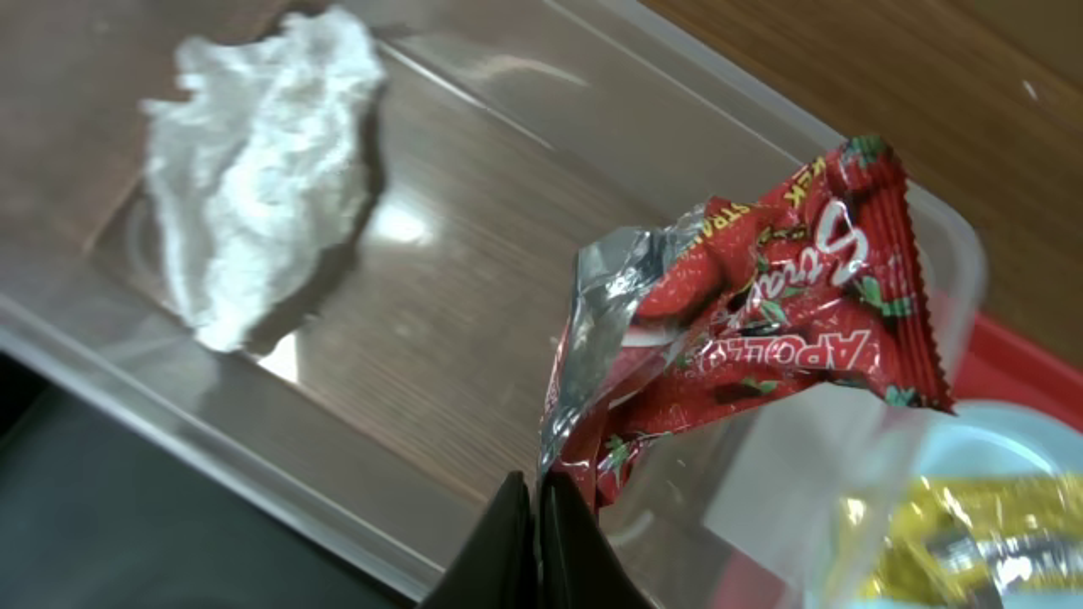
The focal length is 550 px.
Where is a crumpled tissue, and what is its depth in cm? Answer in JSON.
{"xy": [271, 170], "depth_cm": 22.4}
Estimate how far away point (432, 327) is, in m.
0.252
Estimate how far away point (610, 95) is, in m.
0.279
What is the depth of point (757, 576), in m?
0.251
